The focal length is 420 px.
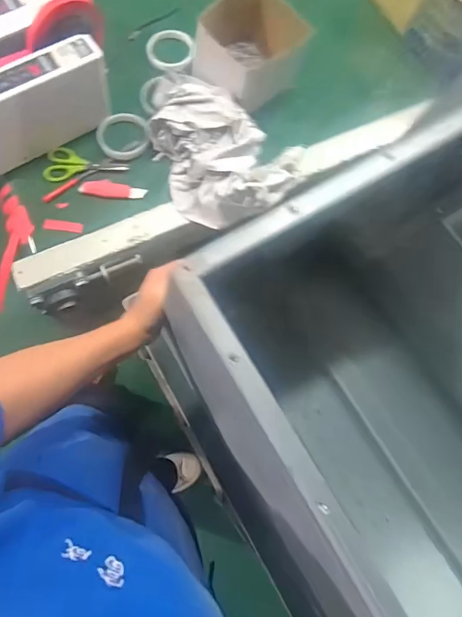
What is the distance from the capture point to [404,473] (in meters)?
0.622

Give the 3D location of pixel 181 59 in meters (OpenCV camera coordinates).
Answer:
(-0.094, -0.453, 0.679)

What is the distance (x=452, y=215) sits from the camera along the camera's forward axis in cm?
46.4

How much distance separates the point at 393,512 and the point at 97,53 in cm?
70.3

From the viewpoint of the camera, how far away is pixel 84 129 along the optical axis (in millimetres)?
595

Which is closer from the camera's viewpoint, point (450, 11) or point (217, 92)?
point (217, 92)

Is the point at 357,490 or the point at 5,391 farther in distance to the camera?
the point at 357,490

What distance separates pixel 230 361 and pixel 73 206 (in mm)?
429

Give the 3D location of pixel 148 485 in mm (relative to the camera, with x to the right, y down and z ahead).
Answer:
(-97, 179, 472)

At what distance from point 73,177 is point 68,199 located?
41mm

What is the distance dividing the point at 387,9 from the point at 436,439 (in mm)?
721

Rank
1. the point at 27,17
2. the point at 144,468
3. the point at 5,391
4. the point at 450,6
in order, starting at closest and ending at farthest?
the point at 5,391 → the point at 27,17 → the point at 450,6 → the point at 144,468

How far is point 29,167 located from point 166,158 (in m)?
0.222

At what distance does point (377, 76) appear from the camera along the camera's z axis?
82.3cm

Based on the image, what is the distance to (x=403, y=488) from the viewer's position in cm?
61.9

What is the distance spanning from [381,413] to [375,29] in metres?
0.690

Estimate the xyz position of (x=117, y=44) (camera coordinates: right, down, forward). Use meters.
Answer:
(-0.207, -0.474, 0.645)

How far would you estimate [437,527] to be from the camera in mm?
618

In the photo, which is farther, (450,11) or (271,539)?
(450,11)

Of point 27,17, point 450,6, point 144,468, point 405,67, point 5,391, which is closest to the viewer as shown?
point 5,391

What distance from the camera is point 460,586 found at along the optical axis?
0.609m

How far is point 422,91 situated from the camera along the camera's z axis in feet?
2.537

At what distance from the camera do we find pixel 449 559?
616mm
